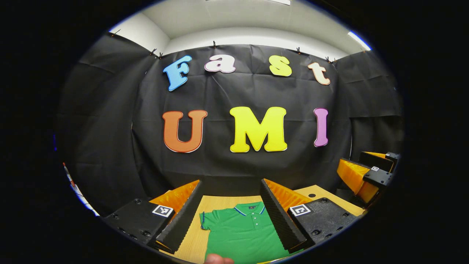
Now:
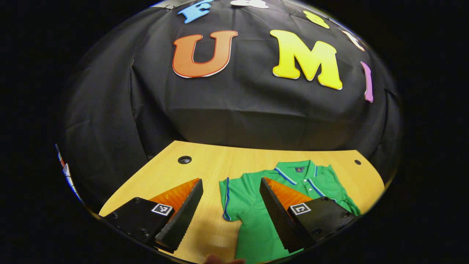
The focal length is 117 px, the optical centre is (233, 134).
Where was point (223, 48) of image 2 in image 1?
[197, 130]
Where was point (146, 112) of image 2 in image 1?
[147, 169]
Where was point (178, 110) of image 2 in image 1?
[171, 172]
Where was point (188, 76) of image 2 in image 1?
[175, 150]
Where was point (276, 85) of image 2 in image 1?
[233, 159]
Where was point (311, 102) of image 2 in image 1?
[259, 165]
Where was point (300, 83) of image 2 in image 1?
[250, 154]
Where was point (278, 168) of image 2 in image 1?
[236, 207]
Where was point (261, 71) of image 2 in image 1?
[223, 149]
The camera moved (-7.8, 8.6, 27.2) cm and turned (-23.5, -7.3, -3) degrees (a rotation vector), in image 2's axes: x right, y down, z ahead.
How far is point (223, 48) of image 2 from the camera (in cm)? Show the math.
Same point in image 1: (197, 130)
Lens distortion: too large to triangulate
Estimated depth ≈ 34.0 cm
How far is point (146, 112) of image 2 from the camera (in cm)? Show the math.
Same point in image 1: (147, 169)
Lens distortion: too large to triangulate
Estimated depth ≈ 45.9 cm
